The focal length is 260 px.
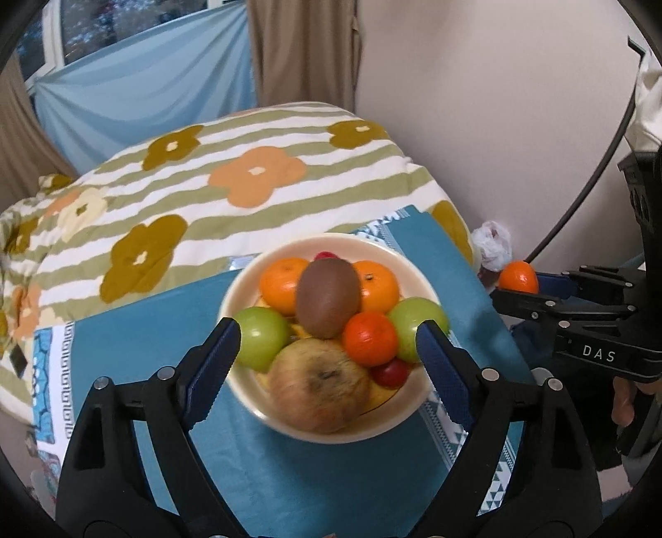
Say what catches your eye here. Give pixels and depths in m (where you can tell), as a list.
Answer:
- floral striped duvet (248, 174): 0.687 m
- cream bowl (248, 397): 0.165 m
- black cable (579, 198)
- russet apple (318, 389): 0.141 m
- brown kiwi (327, 302): 0.173 m
- teal patterned cloth (289, 476)

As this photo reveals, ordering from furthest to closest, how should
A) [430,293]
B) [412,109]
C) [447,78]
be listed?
[412,109] → [447,78] → [430,293]

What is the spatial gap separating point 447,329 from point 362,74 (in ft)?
4.174

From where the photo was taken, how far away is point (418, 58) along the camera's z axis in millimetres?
694

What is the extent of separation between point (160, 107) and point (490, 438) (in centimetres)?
153.3

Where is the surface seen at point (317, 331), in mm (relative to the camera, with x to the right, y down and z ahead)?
(-8, 53, 169)

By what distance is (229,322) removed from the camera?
0.104 meters

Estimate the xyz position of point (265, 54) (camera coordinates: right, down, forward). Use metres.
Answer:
(-0.301, -0.939, 0.897)

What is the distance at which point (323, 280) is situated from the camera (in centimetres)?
18.0

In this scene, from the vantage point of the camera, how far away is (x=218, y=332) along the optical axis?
0.095m

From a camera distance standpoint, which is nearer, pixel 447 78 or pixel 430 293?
pixel 430 293

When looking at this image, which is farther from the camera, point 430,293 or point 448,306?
point 448,306

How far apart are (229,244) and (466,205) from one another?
765 mm

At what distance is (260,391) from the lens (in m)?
0.183

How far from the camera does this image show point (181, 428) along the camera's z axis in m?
0.047

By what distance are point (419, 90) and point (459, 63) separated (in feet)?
0.736

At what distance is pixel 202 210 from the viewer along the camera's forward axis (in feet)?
1.943

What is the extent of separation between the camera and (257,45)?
0.878 meters
